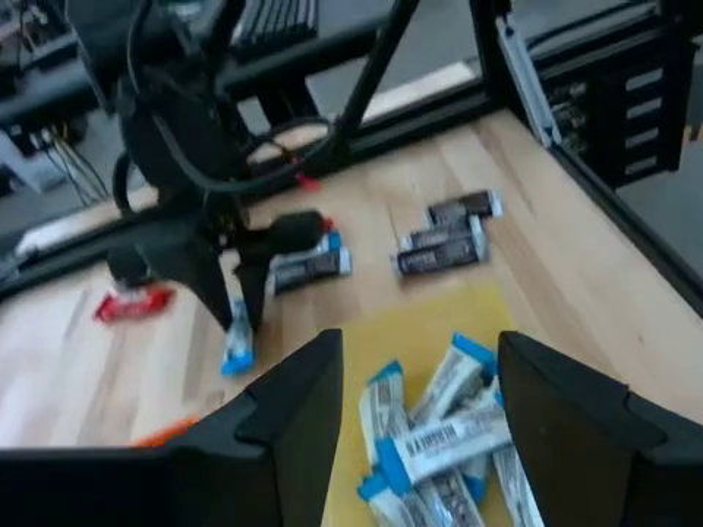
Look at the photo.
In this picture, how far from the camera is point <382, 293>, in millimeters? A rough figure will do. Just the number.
433
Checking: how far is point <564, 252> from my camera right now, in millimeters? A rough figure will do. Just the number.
390
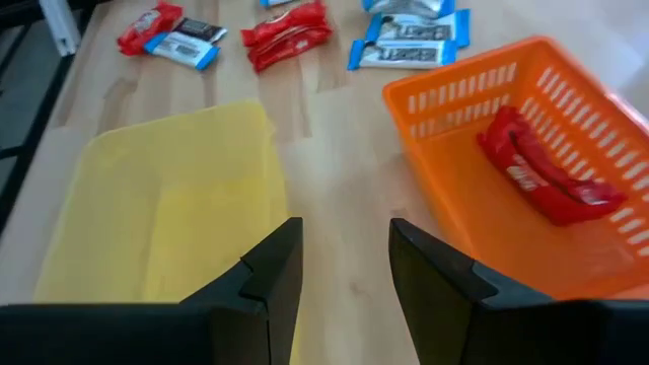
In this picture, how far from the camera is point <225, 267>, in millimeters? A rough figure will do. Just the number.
225
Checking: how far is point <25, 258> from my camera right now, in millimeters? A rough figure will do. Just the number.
260
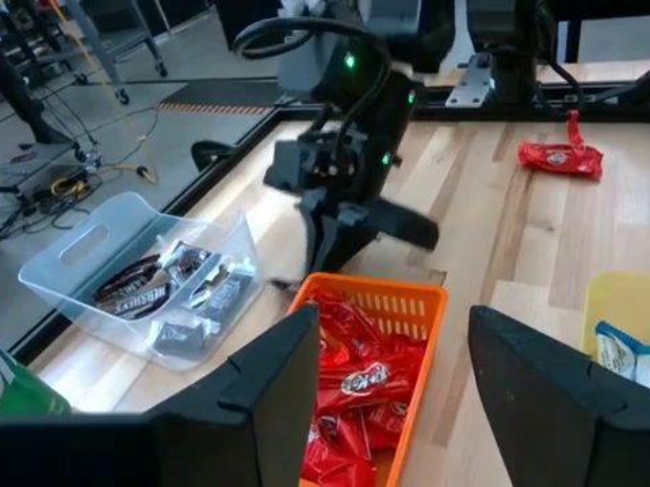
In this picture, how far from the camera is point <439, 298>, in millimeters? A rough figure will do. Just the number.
306
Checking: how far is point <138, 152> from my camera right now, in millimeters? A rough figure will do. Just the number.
3239
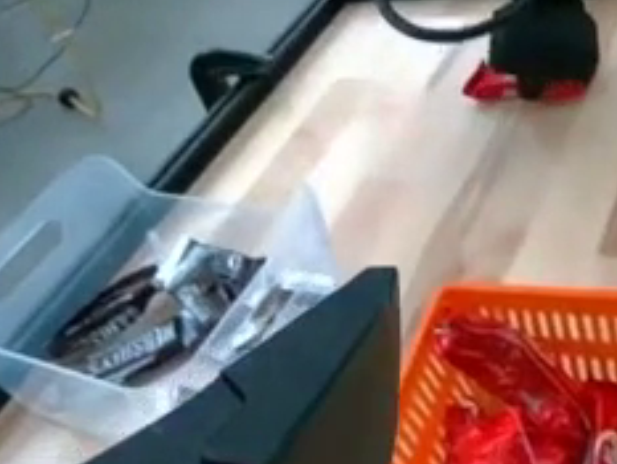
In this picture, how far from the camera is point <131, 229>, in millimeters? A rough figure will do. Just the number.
583
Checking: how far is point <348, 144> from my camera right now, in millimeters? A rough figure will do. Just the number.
617
